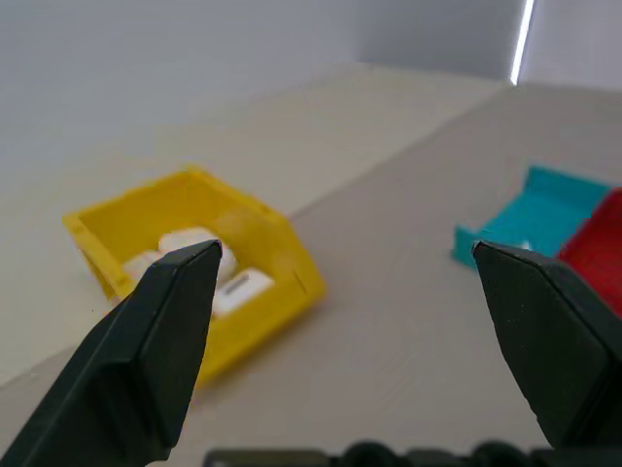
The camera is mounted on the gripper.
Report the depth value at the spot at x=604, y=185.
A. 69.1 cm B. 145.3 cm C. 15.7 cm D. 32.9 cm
D

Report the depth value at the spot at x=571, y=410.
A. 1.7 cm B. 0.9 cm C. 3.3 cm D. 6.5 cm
D

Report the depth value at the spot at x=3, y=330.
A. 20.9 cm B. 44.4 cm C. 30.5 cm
C

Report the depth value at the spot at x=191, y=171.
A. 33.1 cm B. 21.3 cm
A

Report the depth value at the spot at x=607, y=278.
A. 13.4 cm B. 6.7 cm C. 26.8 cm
C

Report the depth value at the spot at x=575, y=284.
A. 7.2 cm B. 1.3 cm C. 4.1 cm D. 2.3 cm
A

